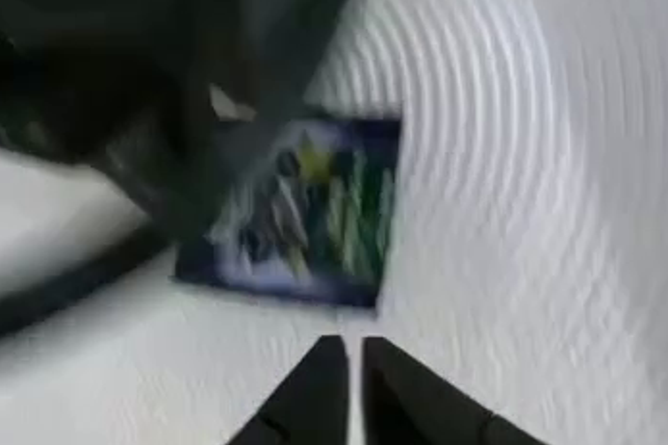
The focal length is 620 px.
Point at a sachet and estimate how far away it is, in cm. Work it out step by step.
Pixel: (301, 212)
Edges: (279, 297), (296, 123)
Apparent size = sqrt((296 - 279)**2 + (297 - 123)**2) = 175 px
Real size ~ 6.2 cm
Depth = focal length * real size / apparent size = 620 * 6.2 / 175 = 22.0 cm
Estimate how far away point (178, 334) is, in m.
0.22
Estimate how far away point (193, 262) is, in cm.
21.9
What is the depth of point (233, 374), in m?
0.21
